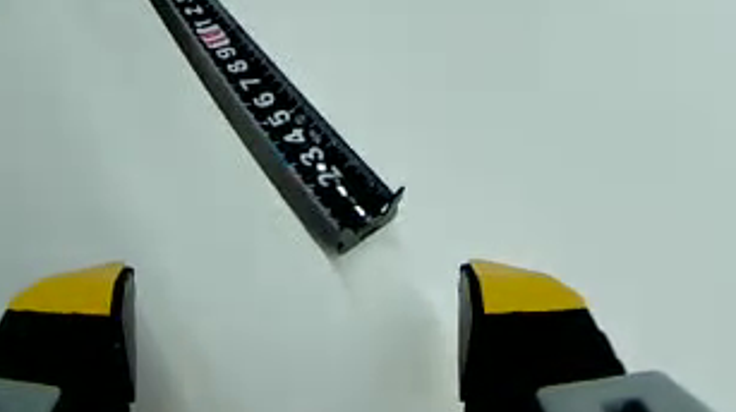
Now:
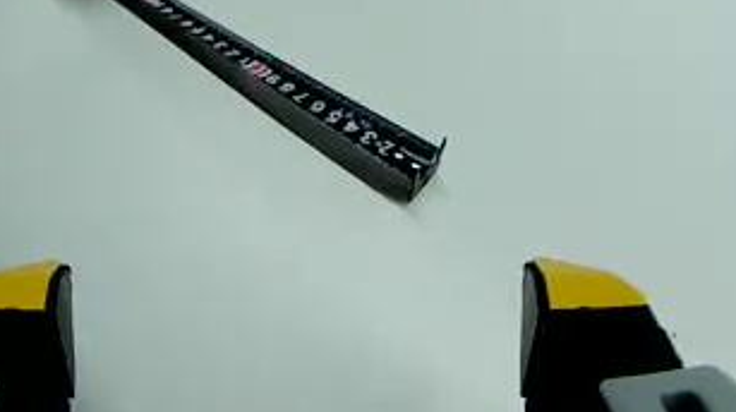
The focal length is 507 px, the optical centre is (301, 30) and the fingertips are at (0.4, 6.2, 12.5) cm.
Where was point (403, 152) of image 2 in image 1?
[349, 188]
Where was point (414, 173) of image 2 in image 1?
[353, 222]
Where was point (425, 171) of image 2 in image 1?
[371, 220]
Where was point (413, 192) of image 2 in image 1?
[347, 245]
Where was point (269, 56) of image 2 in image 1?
[231, 20]
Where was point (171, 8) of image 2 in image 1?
out of view
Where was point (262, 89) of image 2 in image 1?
[209, 63]
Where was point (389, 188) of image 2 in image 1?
[321, 232]
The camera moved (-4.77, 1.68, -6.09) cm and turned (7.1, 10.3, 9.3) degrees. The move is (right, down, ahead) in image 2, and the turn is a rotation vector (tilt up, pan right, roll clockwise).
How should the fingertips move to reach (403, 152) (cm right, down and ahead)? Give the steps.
Same point in image 1: (349, 188)
Lens distortion: small
With the camera's turn undone = (349, 188) rotated by (-7.1, -10.3, -9.3) degrees = (289, 256)
Parallax in x = 289 - 403 = -114 px
Pixels from centre = 289 - 301 = -12 px
Depth = (focal length * move right - pixels from centre * move ahead) / parallax = (507 * (-4.77) - (-12) * (-6.09)) / (-114) = (-2418.39 - 73.08) / (-114) = -2491.47 / (-114) = 21.9 cm
Right of the camera: about 4.6 cm
Down from the camera: about 5.4 cm
From the fingertips = (right, down, depth) - fingertips = (4.6, 5.4, 21.9) - (0.4, 6.2, 12.5) = (4.2, -0.8, 9.4) cm
Is that point where the fingertips would close? no
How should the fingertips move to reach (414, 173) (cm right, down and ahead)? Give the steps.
Same point in image 1: (353, 222)
Lens distortion: small
With the camera's turn undone = (353, 222) rotated by (-7.1, -10.3, -9.3) degrees = (299, 292)
Parallax in y = 292 - 173 = 119 px
Pixels from centre = 292 - 30 = 262 px
Depth = (focal length * move down - pixels from centre * move ahead) / parallax = (507 * 1.68 - 262 * (-6.09)) / 119 = (851.76 - (-1595.58)) / 119 = 2447.34 / 119 = 20.6 cm
Right of the camera: about 4.8 cm
Down from the camera: about 6.1 cm
From the fingertips = (right, down, depth) - fingertips = (4.8, 6.1, 20.6) - (0.4, 6.2, 12.5) = (4.4, -0.1, 8.1) cm
Is that point where the fingertips would close? no
